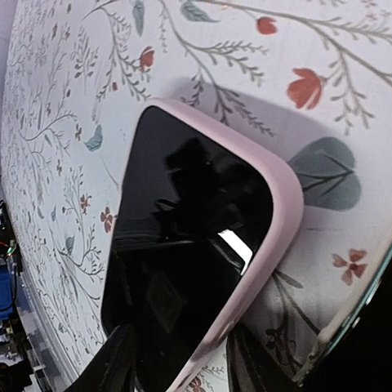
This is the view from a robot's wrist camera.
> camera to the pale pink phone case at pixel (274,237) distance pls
About 6.3 centimeters
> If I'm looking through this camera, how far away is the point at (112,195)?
About 15.1 centimeters
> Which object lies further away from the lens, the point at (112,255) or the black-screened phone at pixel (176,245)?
The point at (112,255)
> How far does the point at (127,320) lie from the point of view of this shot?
About 13.0 centimeters
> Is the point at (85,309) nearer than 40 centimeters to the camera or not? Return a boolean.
True
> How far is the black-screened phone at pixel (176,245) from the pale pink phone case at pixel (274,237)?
About 3.9 centimeters
